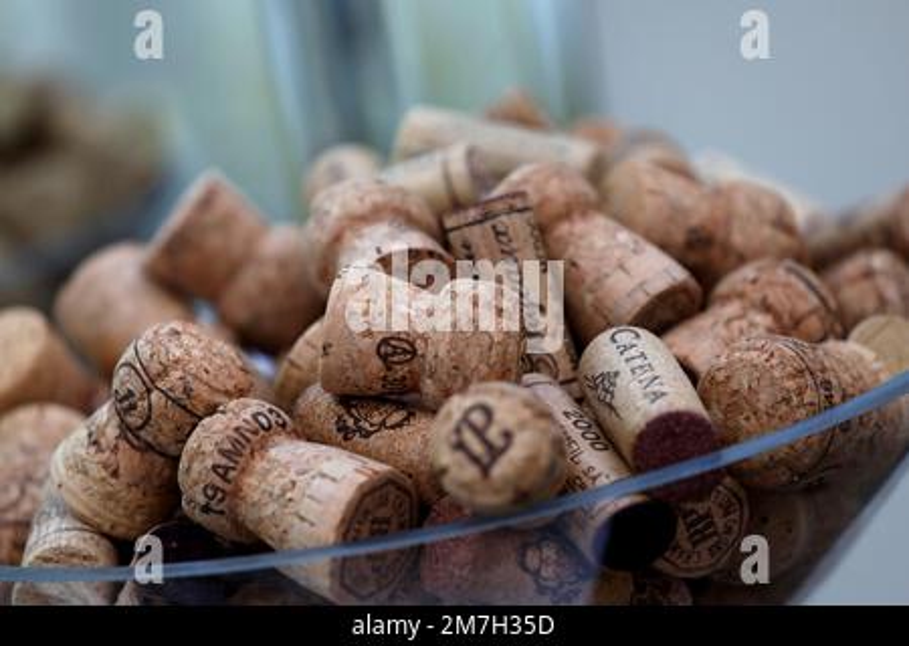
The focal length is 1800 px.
The champagne cork located at <301, 483> is at a depth of 32.8 centimetres.
The length of the champagne cork located at <301, 483> is about 4.6 centimetres.
